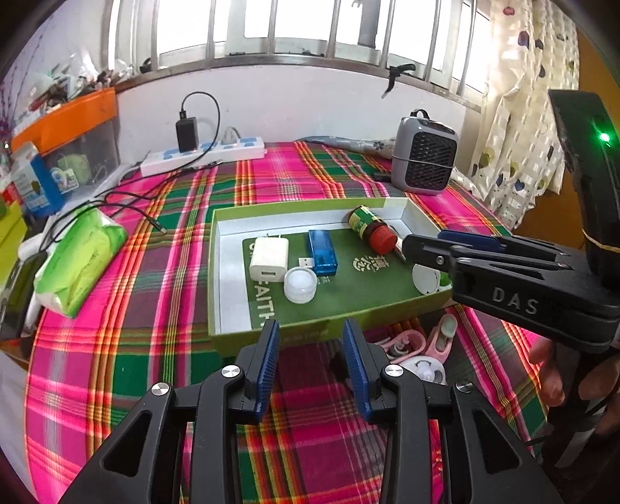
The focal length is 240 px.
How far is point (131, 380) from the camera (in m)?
0.133
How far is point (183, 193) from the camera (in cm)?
32.1
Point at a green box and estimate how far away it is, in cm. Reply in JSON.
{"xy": [229, 303], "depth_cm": 19.3}
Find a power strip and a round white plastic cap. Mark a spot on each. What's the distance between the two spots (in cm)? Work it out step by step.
Power strip: at (155, 163), depth ≈ 36.1 cm
Round white plastic cap: at (300, 280), depth ≈ 19.6 cm
Difference in the image plane ≈ 35.3 cm
Depth difference = 36.1 - 19.6 = 16.5 cm
Distance = √(difference in the image plane² + depth difference²) = √(35.3² + 16.5²) = 39.0 cm
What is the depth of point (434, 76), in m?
0.485
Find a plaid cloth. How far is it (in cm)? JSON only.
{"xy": [138, 333], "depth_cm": 16.3}
